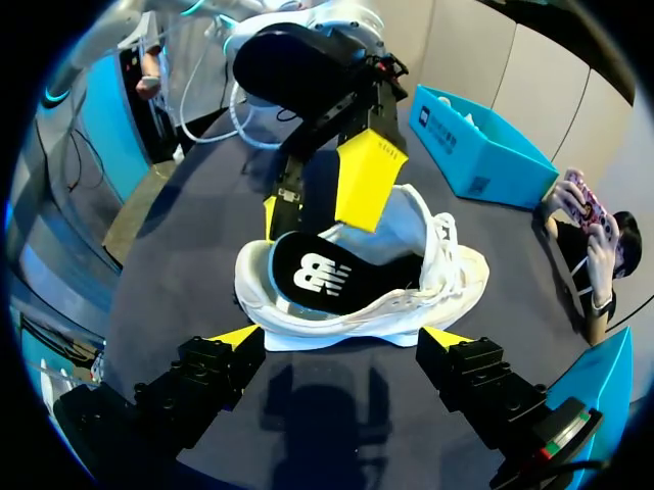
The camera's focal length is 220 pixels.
What's the depth of the point at (373, 95) in this frame?
A: 19cm
B: 10cm
-> B
What's the depth of the point at (201, 157) in this frame?
A: 71cm
B: 42cm
-> B
What's the depth of the point at (451, 110) in this frame?
A: 54cm
B: 85cm
C: 35cm
D: 22cm
-> C
